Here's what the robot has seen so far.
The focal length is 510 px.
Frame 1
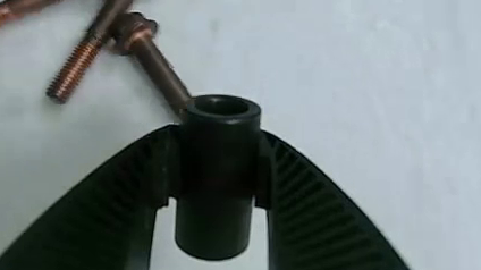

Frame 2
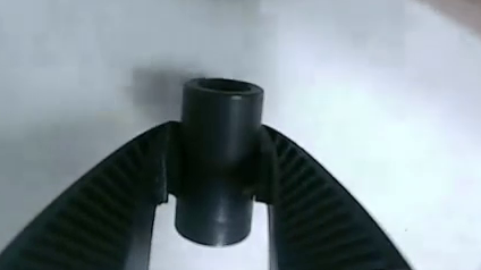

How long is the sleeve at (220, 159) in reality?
Tip to tip, the sleeve at (220, 159) measures about 4.0 cm.
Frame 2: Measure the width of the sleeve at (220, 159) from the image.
Side to side, the width of the sleeve at (220, 159) is about 1.8 cm.
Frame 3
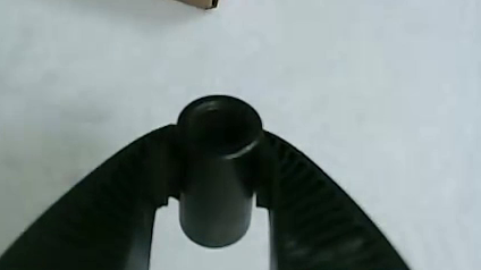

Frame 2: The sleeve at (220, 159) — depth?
From the lens, the sleeve at (220, 159) is about 11.6 cm away.
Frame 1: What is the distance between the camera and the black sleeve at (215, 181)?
The camera sees the black sleeve at (215, 181) at a depth of 12.6 cm.
